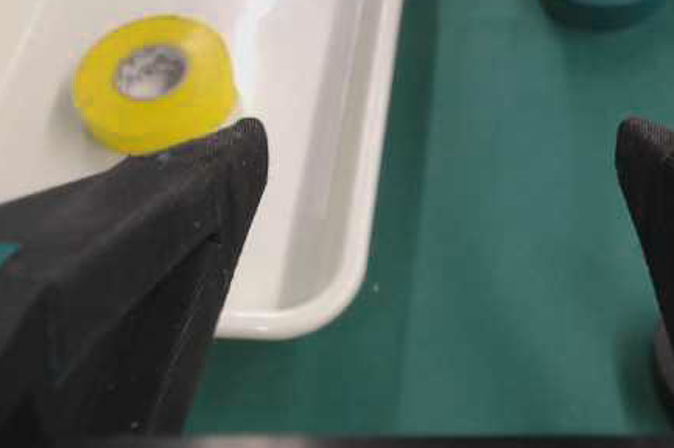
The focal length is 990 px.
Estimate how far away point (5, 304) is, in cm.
9.0
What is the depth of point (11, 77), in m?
0.511
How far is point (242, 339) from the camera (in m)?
0.414
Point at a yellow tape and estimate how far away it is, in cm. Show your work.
Position in the image: (153, 87)
Edges: (76, 109), (227, 59)
Apparent size = √((227 − 76)² + (109 − 59)²) = 159 px
True size ≈ 7.4 cm
Depth = focal length × true size / apparent size = 990 × 7.4 / 159 = 46.1 cm
